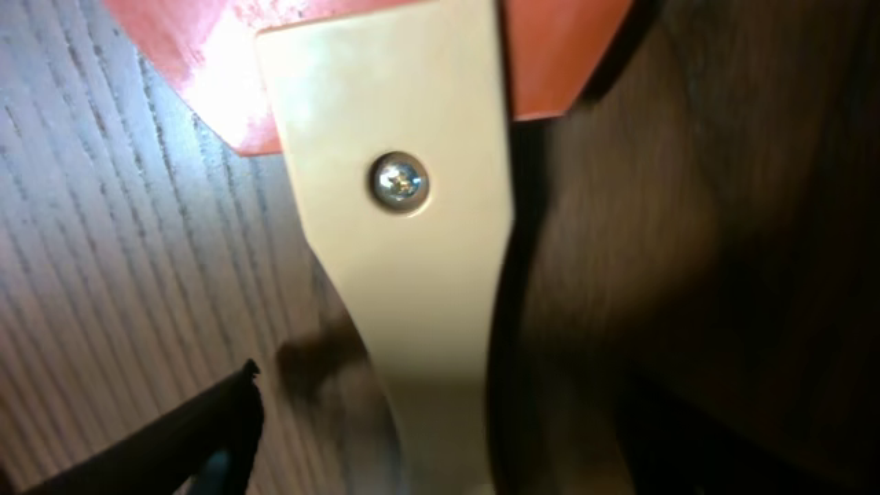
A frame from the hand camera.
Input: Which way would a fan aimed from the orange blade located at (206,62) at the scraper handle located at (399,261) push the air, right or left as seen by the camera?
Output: right
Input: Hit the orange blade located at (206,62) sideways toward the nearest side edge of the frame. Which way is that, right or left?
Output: left
